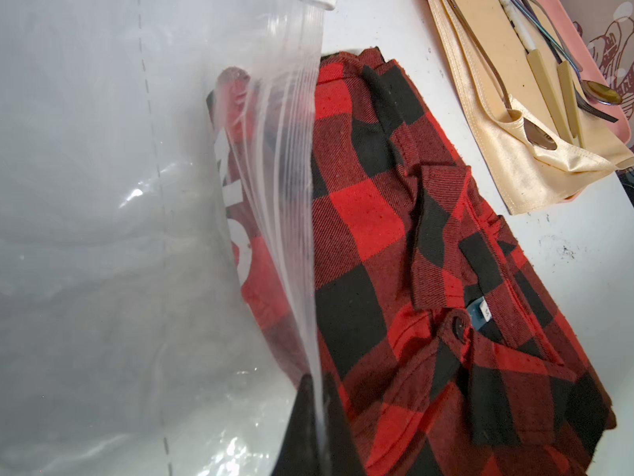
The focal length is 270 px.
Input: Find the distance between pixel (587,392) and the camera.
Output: Roughly 20cm.
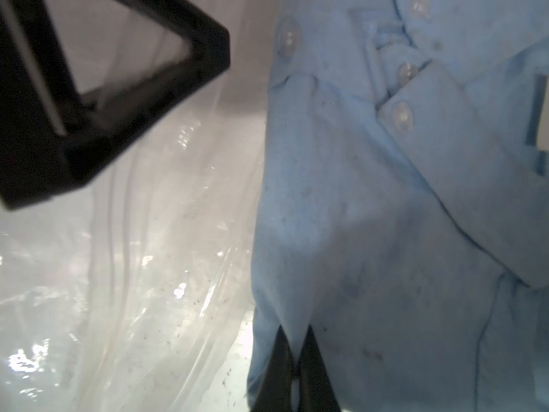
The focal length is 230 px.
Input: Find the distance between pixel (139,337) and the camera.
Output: Roughly 15cm.
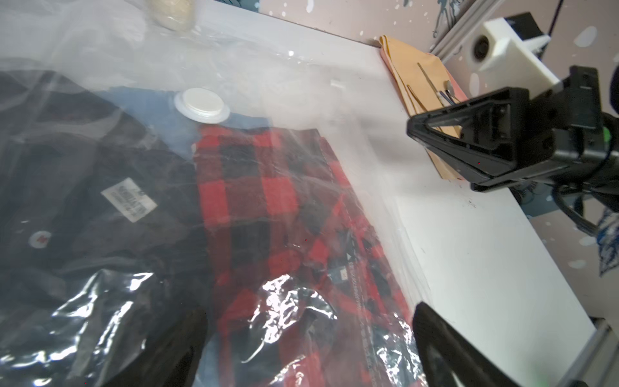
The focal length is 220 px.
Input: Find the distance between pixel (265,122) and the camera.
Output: Roughly 31cm.
